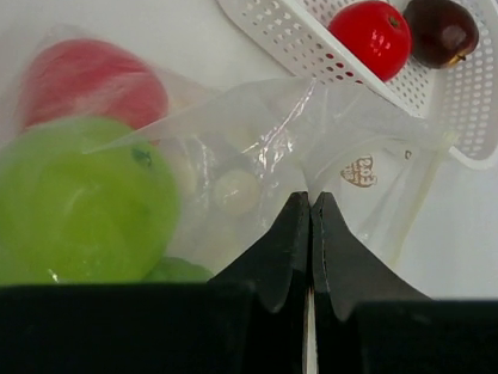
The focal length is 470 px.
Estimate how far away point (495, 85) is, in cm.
52.3
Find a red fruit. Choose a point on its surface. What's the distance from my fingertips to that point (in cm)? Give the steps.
Where the fingertips would meet: pixel (311, 205), depth ≈ 14.9 cm
Red fruit: pixel (369, 28), depth ≈ 40.8 cm
Ahead = object depth - fingertip depth = 40.8 - 14.9 = 25.9 cm
Right of the fingertips ≈ 5.3 cm
Down from the fingertips ≈ -12.2 cm
Straight-line distance = √(ahead² + right² + down²) = √(25.9² + 5.3² + (-12.2)²) = 29.1 cm
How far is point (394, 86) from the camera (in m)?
0.514
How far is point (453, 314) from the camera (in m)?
0.033
